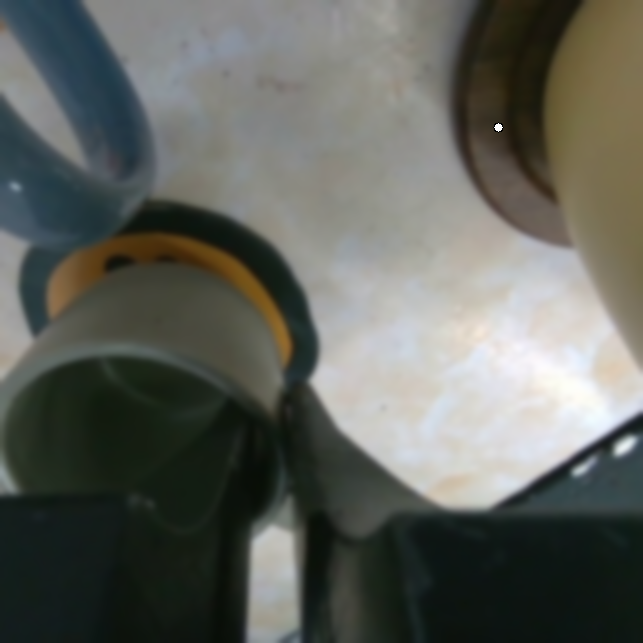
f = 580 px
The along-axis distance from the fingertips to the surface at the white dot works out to 37 mm.
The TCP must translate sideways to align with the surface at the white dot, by 51 mm to the right.
